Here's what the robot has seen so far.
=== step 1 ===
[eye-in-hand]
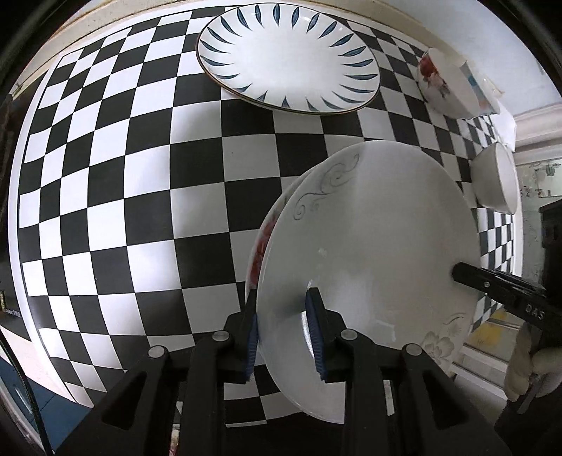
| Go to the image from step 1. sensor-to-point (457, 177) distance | 21.3 centimetres |
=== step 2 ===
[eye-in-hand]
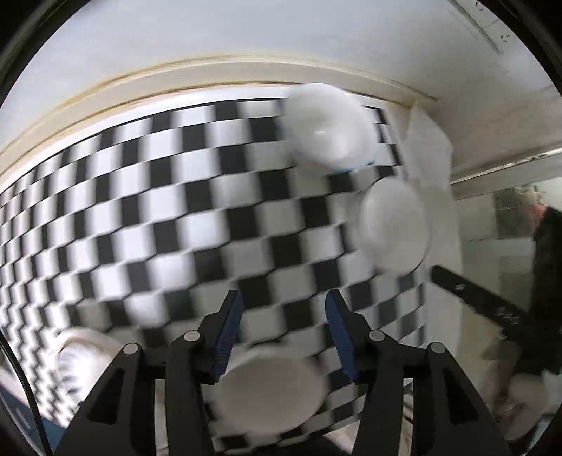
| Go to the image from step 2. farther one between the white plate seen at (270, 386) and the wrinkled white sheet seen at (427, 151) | the wrinkled white sheet |
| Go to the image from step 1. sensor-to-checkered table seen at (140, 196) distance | 14.0 centimetres |
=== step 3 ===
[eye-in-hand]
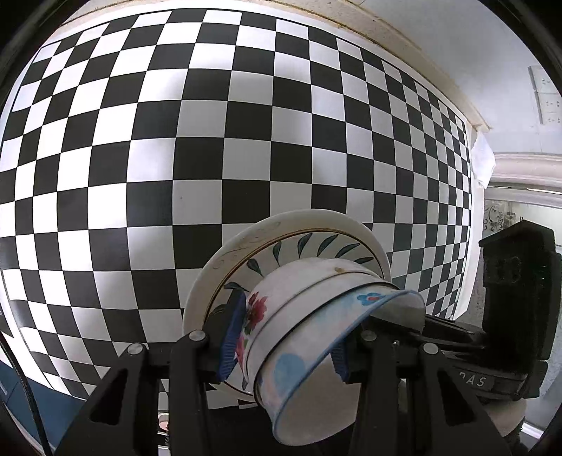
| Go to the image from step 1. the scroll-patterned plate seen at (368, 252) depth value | 14.3 centimetres |
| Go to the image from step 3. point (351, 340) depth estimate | 7.5 centimetres |
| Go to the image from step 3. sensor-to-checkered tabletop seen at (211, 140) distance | 15.7 centimetres |
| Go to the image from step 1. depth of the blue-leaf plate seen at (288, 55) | 16.4 centimetres |
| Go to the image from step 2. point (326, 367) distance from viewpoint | 24.8 centimetres |
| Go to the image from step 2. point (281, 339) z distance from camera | 23.7 centimetres |
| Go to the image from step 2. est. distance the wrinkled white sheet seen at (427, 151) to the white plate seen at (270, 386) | 43.4 centimetres |
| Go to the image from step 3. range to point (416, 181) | 25.0 centimetres |
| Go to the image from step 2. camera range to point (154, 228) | 21.1 centimetres |
